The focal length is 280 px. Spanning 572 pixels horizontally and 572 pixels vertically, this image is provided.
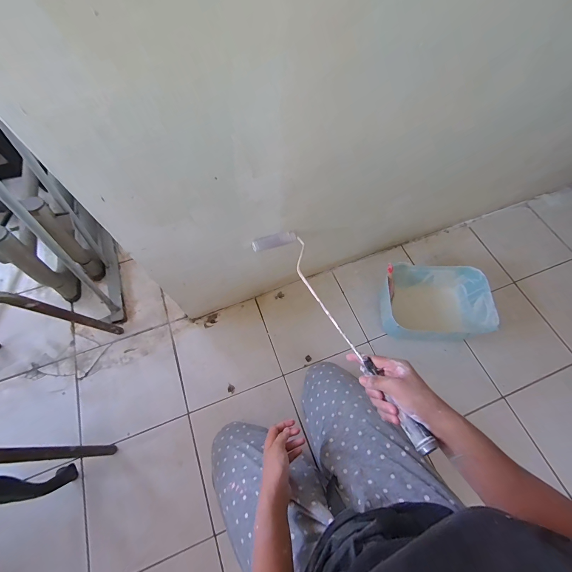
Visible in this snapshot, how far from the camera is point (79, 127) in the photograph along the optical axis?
0.349m

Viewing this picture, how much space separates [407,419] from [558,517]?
0.568ft

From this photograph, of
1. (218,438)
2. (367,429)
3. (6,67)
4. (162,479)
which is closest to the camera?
(6,67)

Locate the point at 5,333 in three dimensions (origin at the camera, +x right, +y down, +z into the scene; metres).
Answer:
(-0.952, 0.161, 0.943)

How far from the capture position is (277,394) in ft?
2.833

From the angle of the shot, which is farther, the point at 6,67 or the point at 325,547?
the point at 325,547

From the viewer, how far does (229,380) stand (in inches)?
34.55

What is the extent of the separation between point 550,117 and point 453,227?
433mm

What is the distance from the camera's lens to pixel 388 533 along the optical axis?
1.238 feet

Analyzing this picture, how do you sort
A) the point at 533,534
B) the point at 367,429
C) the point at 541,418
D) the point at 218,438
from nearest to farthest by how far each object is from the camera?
1. the point at 533,534
2. the point at 367,429
3. the point at 218,438
4. the point at 541,418

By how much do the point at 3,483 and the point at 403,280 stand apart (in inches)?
43.77

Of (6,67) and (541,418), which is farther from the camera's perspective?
(541,418)

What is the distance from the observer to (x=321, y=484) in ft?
1.832

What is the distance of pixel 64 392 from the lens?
2.822 feet

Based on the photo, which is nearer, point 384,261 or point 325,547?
point 325,547

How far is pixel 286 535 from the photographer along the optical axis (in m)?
0.411

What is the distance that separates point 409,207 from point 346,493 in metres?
0.988

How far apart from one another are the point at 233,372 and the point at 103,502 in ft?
1.565

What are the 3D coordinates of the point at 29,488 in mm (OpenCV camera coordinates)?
(-572, 453, 619)

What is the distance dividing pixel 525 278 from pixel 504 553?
1183 mm

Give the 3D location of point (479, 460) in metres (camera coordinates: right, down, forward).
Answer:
(0.236, 0.214, 0.339)

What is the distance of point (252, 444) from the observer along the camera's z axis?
63.8 cm

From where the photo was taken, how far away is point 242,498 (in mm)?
549
